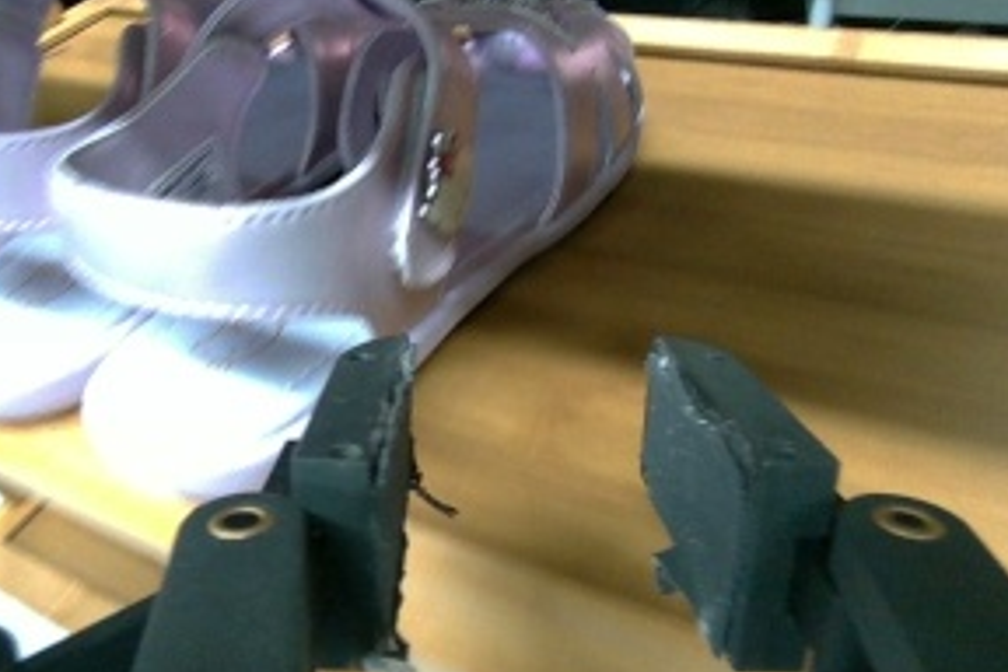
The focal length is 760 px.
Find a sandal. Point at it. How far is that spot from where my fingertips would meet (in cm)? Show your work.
Where the fingertips would meet: at (524, 393), depth ≈ 11.2 cm
Sandal: at (446, 106), depth ≈ 12.9 cm
Forward = object depth − fingertip depth = 12.9 − 11.2 = 1.7 cm
Right of the fingertips ≈ -1.2 cm
Down from the fingertips ≈ -4.8 cm
Distance = √(forward² + right² + down²) = √(1.7² + (-1.2)² + (-4.8)²) = 5.2 cm
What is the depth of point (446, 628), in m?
0.121
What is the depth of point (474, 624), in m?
0.121
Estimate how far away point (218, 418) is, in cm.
14.1
